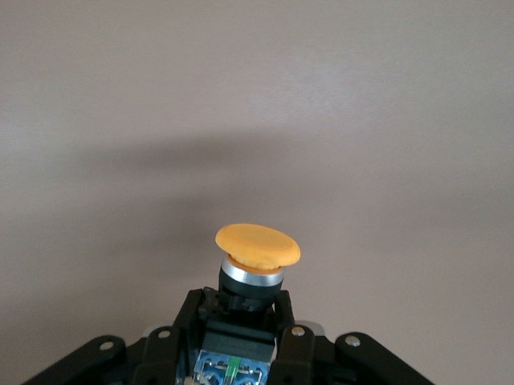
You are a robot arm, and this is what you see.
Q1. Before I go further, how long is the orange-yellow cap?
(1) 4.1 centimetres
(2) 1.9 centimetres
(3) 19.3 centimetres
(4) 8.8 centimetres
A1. (1) 4.1 centimetres

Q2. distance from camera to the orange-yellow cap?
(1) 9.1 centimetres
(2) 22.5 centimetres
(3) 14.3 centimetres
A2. (3) 14.3 centimetres

